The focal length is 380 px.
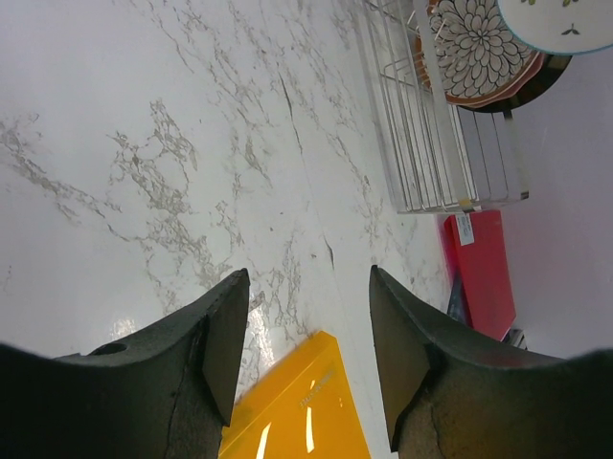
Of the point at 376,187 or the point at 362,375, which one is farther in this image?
the point at 376,187

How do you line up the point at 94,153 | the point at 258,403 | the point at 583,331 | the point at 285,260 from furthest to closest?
the point at 583,331 → the point at 285,260 → the point at 258,403 → the point at 94,153

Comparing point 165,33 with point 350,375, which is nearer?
point 165,33

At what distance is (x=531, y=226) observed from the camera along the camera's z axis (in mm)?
811

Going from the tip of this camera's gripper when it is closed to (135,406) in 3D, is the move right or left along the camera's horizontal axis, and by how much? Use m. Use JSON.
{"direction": "left", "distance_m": 0.024}

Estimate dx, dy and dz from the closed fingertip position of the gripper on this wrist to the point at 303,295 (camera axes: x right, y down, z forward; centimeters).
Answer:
(-0.7, 4.6, 23.1)

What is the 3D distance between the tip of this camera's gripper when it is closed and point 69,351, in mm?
177

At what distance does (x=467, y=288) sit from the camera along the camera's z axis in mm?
619

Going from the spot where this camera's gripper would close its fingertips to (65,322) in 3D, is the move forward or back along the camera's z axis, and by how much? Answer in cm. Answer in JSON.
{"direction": "forward", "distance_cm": 8.0}

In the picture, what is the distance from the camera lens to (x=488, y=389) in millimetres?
49

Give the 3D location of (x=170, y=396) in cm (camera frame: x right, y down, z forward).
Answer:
(-2.5, 2.9, 6.6)

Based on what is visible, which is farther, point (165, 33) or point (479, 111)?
point (479, 111)

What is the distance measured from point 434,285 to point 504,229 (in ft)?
1.215

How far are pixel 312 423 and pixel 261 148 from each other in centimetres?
26.7

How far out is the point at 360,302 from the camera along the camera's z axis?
1.465 feet

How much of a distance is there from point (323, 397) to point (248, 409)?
0.288ft

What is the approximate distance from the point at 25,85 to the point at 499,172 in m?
0.779

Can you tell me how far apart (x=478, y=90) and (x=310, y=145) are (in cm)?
34.6

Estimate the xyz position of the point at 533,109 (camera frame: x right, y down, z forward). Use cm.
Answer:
(45.4, -24.9, 76.0)

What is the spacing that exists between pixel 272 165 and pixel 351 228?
0.133 m

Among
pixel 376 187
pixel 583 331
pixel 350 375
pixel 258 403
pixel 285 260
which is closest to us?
pixel 258 403

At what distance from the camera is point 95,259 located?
0.811 feet

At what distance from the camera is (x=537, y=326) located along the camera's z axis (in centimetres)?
84.6

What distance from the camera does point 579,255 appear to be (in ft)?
2.511

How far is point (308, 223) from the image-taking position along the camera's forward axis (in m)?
0.403

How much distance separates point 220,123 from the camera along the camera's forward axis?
0.339 m

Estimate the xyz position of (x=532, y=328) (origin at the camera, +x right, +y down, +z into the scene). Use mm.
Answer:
(505, 224, 854)
